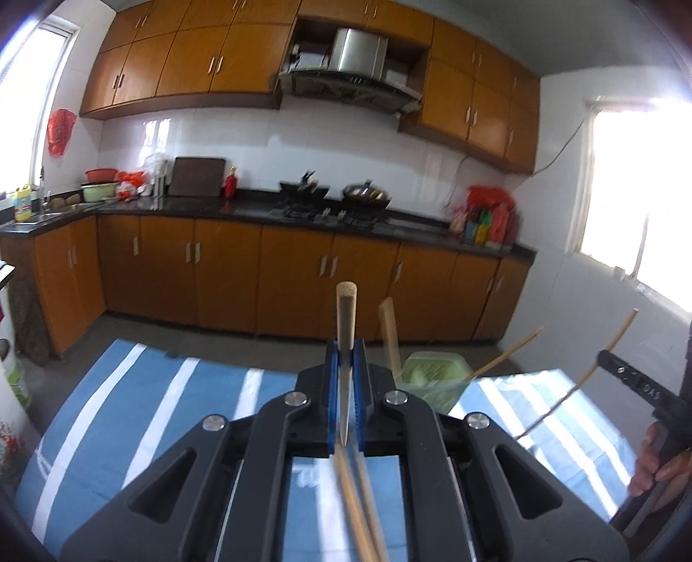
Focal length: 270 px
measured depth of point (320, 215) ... 150 cm.
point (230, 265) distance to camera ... 135 cm.
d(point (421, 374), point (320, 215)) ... 126 cm.
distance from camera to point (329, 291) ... 151 cm.
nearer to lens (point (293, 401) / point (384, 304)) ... Point (293, 401).
